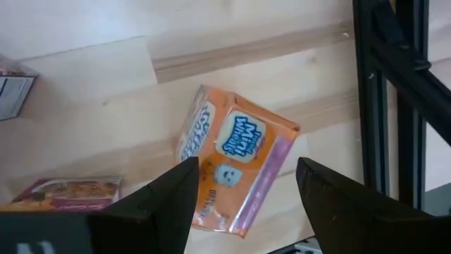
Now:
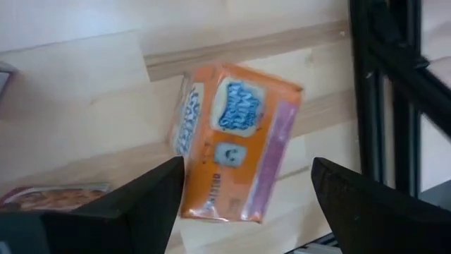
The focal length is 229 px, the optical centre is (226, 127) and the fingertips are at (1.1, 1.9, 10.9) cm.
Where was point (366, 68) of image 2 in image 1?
[369, 69]
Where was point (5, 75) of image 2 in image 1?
[31, 80]
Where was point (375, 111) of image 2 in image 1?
[378, 111]
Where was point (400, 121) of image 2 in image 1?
[404, 121]
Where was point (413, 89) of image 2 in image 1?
[411, 91]
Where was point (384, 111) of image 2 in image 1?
[387, 111]
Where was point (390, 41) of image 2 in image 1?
[391, 43]
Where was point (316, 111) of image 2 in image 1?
[319, 111]
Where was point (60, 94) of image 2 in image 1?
[76, 97]
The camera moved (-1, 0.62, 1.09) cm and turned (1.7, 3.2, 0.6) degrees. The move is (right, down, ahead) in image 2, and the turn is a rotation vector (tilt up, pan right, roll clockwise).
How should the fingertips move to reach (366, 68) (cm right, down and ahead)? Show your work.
In image 1: (369, 69)
Lens distortion: small
Corrected for the turn = (369, 69) rotated by (-1.7, -3.2, -0.6) degrees = (350, 77)
Disparity in x = 350 - 366 = -16 px
Pixels from centre = 350 - 226 = 124 px
Depth = (focal length × move right - pixels from centre × move ahead) / disparity = (229 × (-1) - 124 × 1.09) / (-16) = (-229 - 135.16) / (-16) = -364.16 / (-16) = 22.8 cm
Right of the camera ≈ 14.1 cm
Down from the camera ≈ -5.9 cm
From the fingertips = (right, down, depth) - fingertips = (14.1, -5.9, 22.8) - (1.1, 1.9, 10.9) = (13.0, -7.8, 11.9) cm
Would closing now pinch that exact spot? no
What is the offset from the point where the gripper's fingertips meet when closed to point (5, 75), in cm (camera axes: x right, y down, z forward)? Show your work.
In image 1: (31, 80)
Lens distortion: small
Corrected for the turn = (31, 80) rotated by (-1.7, -3.2, -0.6) degrees = (9, 87)
Disparity in y = 87 - 75 = 12 px
Pixels from centre = 87 - 127 = -40 px
Depth = (focal length × move down - pixels from centre × move ahead) / disparity = (229 × 0.62 - (-40) × 1.09) / 12 = (141.98 - (-43.6)) / 12 = 185.58 / 12 = 15.5 cm
Right of the camera ≈ -15.1 cm
Down from the camera ≈ -3.6 cm
From the fingertips = (right, down, depth) - fingertips = (-15.1, -3.6, 15.5) - (1.1, 1.9, 10.9) = (-16.2, -5.5, 4.6) cm
Would closing now pinch that exact spot? no
